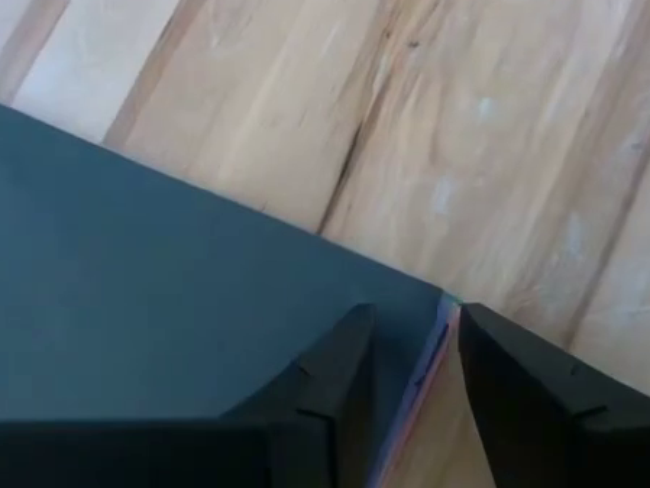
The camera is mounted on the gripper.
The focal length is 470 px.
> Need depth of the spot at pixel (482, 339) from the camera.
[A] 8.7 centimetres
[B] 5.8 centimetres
A
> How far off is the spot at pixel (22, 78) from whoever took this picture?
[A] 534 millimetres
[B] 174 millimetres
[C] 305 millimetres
B
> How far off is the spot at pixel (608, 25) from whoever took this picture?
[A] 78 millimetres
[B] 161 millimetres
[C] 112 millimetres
C
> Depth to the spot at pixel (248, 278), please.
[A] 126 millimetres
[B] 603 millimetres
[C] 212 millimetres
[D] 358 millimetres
A
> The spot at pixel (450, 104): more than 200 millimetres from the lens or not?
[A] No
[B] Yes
A
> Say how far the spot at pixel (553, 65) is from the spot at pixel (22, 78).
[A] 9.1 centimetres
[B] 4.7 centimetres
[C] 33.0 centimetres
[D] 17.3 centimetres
D
